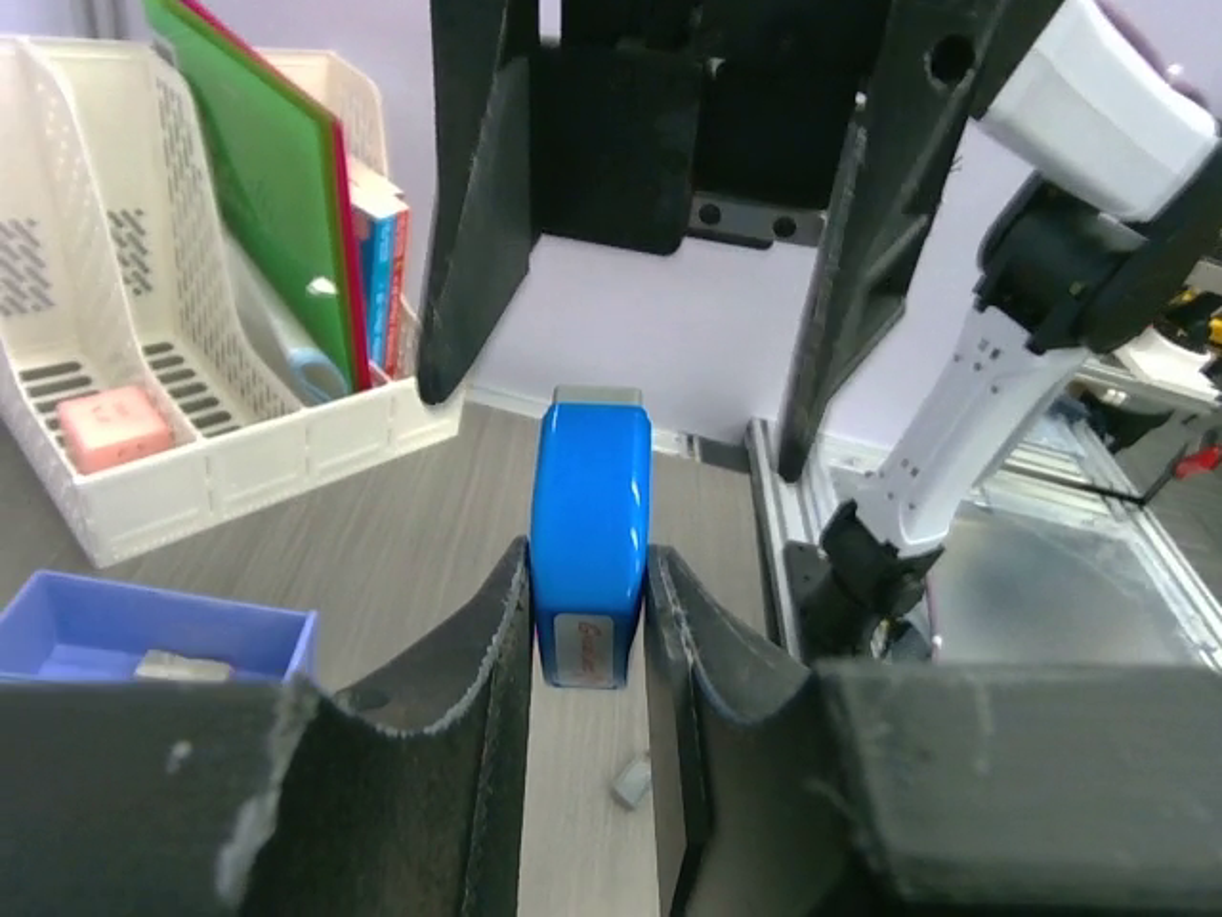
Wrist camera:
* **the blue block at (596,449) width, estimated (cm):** 2
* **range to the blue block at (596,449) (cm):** 13
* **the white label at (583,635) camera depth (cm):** 13
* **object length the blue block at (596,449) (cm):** 6
